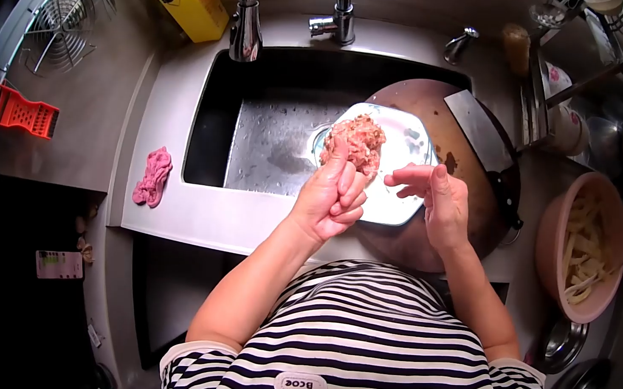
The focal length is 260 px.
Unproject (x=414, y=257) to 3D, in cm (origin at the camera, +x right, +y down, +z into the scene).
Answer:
(17.5, 10.8, 41.4)

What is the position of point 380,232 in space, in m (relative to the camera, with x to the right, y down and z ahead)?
(0.115, 0.063, 0.424)

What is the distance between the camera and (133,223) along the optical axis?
21.03 inches

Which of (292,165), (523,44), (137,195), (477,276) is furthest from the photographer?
(292,165)

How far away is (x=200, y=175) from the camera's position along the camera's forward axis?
2.405ft

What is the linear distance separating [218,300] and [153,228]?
13.77 inches

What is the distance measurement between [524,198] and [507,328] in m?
0.326

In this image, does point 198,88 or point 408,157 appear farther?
point 198,88

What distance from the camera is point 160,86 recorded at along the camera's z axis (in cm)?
56.6

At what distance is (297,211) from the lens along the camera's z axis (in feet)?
0.995

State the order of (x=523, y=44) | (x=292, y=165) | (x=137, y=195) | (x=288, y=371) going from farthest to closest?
(x=292, y=165)
(x=137, y=195)
(x=523, y=44)
(x=288, y=371)

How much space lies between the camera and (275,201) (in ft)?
1.665

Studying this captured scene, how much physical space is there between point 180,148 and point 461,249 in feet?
1.868

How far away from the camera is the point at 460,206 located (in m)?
0.243

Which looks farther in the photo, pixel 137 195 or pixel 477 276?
pixel 137 195

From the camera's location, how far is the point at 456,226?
24.2 centimetres

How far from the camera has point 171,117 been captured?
0.550 metres

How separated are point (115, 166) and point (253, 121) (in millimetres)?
418

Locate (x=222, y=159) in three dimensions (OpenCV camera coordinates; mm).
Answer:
(-262, -106, 736)

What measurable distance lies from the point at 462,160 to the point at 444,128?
0.069m

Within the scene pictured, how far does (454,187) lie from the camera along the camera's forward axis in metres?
0.249

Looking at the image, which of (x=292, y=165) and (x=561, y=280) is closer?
(x=561, y=280)

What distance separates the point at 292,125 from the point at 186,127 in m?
0.312
